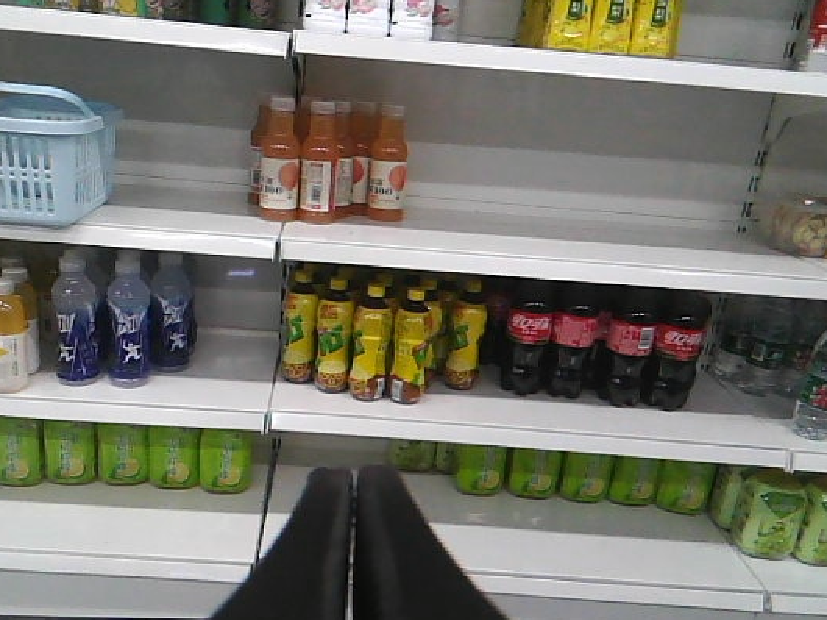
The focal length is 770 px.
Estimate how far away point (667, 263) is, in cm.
124.2
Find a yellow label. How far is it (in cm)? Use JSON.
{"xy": [615, 7], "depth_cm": 115.4}
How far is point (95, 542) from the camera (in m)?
1.34
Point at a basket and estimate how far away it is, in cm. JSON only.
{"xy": [36, 147], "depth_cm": 108.3}
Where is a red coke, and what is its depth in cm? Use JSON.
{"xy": [671, 370], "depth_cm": 139.3}
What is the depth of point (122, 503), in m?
1.45
